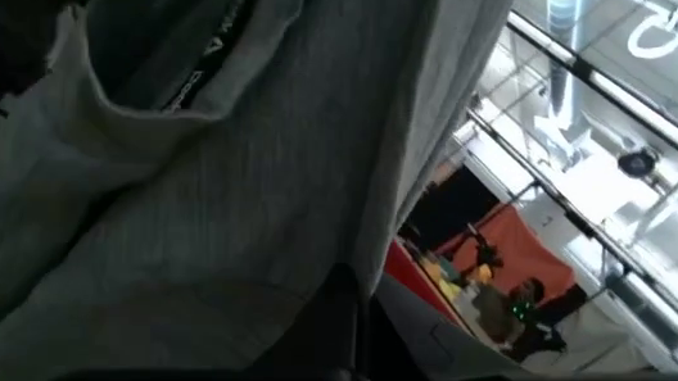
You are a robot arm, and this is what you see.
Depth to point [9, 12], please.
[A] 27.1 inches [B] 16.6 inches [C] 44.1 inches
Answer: B
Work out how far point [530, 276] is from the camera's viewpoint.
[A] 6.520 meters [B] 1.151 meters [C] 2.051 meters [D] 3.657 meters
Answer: D
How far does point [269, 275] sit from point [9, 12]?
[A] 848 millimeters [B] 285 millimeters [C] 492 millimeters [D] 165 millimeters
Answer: C
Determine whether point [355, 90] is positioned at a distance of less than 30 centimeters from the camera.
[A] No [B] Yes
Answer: B
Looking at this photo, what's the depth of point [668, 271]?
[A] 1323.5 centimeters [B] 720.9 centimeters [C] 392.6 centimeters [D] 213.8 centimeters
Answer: C
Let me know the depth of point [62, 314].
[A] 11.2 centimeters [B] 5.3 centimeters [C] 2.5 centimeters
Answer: A
